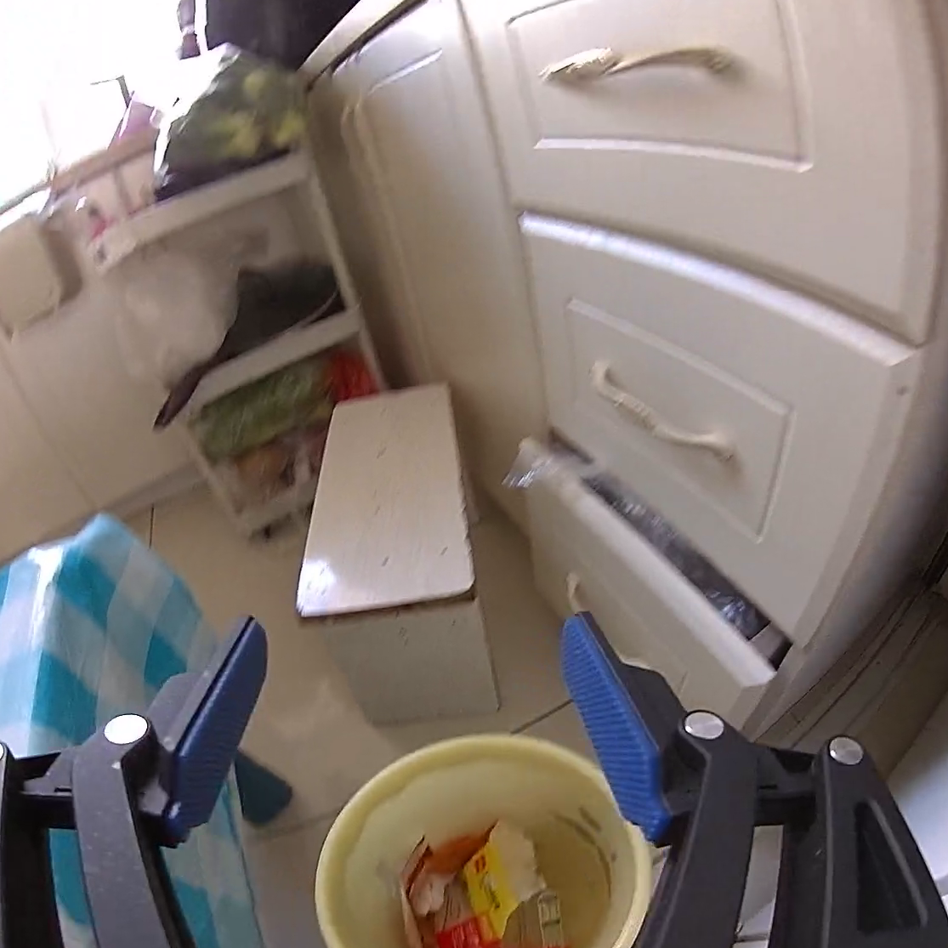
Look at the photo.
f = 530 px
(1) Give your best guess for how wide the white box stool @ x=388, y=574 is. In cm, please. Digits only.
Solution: 16.9
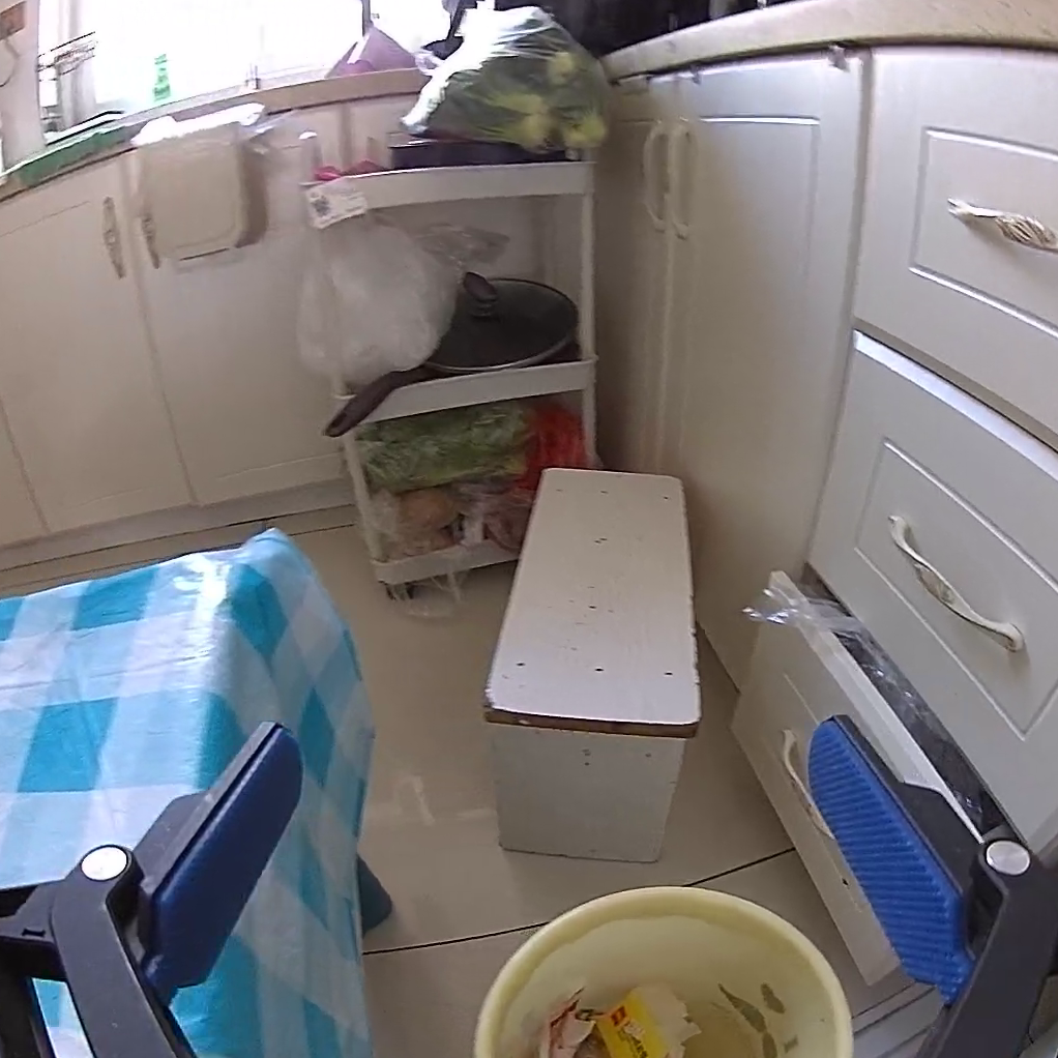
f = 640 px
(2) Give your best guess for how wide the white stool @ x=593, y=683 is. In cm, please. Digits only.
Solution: 16.8
